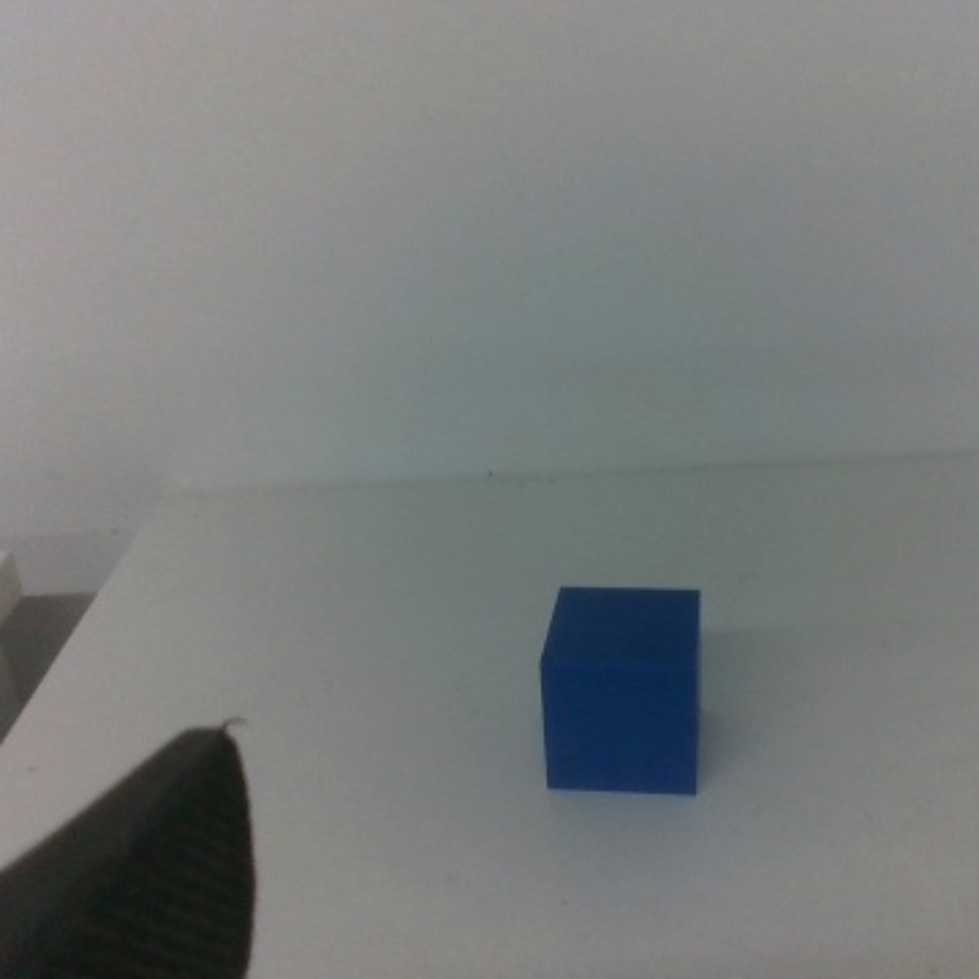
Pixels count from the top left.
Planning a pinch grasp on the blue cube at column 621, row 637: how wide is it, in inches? About 2.0 inches.
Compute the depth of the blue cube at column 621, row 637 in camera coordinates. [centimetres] About 40.6 centimetres.
